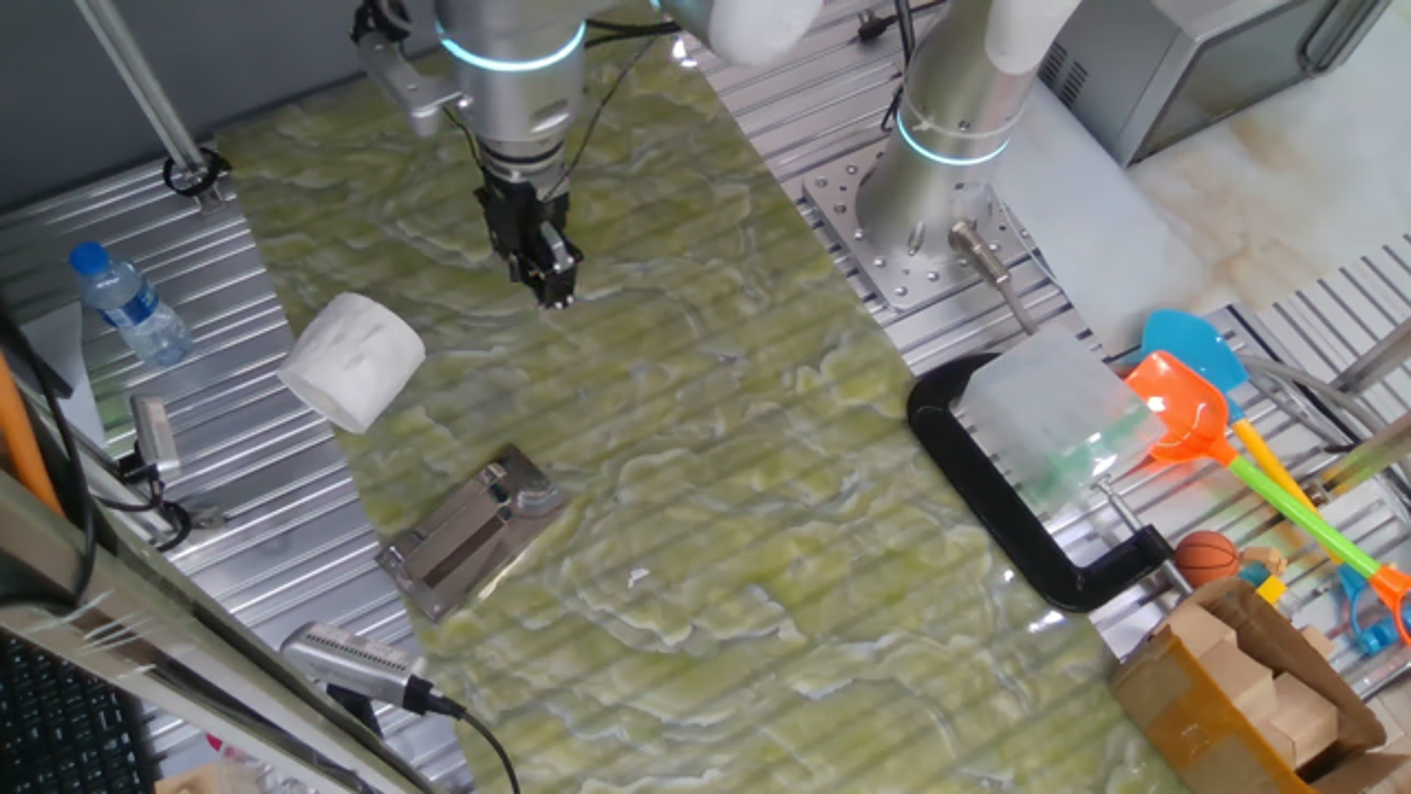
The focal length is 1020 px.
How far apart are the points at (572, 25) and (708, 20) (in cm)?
10.1
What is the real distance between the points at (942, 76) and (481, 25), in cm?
52.0
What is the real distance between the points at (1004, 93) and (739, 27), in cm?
45.9
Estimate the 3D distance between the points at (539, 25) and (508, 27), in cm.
2.0
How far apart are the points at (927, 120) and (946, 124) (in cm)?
2.3
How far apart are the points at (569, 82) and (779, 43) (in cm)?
15.6
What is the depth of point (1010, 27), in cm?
90.1
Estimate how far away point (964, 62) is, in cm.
96.9
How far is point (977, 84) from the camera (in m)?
0.983
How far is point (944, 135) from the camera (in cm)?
105.2
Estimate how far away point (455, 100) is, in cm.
73.3
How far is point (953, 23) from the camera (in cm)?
95.5
